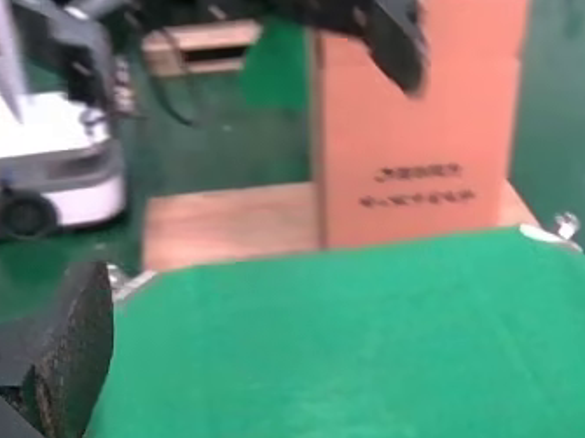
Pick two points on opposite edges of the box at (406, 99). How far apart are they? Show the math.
Physical span ≈ 42.7 cm
Endpoints: (313, 99), (516, 99)
Span in pixels = 516 − 313 = 203 px
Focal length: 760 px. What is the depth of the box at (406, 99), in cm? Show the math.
Distance = focal length × physical span / span in pixels = 760 × 42.7 / 203 = 159.9 cm
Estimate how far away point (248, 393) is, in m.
0.796
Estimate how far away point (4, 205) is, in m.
2.273
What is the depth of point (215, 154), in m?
2.789
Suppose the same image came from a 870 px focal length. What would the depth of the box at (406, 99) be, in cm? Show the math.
Distance = focal length × physical span / span in pixels = 870 × 42.7 / 203 = 183.0 cm
